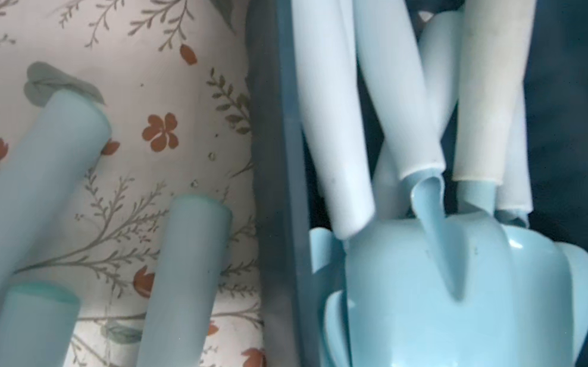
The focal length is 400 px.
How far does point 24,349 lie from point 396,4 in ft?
0.63

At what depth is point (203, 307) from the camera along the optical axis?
14.5cm

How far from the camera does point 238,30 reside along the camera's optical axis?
190 mm

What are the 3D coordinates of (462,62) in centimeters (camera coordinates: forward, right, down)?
(18.2, 6.5, -4.6)

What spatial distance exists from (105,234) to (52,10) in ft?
0.30

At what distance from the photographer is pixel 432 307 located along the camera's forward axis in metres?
0.15

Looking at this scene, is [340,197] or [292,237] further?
[340,197]

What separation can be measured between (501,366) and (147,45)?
0.599 feet

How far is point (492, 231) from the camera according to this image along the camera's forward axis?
171mm

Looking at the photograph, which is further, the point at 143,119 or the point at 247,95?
the point at 247,95

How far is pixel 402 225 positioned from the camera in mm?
159

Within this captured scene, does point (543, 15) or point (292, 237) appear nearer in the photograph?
point (292, 237)

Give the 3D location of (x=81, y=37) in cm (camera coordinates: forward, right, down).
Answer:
(15.7, -9.1, -5.9)

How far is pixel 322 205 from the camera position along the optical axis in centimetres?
17.6

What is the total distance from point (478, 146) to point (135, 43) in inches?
5.74

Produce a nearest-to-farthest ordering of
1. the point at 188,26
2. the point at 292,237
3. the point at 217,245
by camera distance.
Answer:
the point at 292,237 < the point at 217,245 < the point at 188,26

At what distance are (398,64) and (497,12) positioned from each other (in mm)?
40

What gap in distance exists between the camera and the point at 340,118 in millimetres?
155

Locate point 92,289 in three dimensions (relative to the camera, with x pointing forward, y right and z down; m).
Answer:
(0.145, -0.080, 0.039)

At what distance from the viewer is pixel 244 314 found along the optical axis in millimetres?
169

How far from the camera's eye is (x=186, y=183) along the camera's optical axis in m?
0.17

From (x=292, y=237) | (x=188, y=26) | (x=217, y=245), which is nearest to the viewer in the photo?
(x=292, y=237)

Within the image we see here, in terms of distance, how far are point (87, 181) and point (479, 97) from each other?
0.519ft
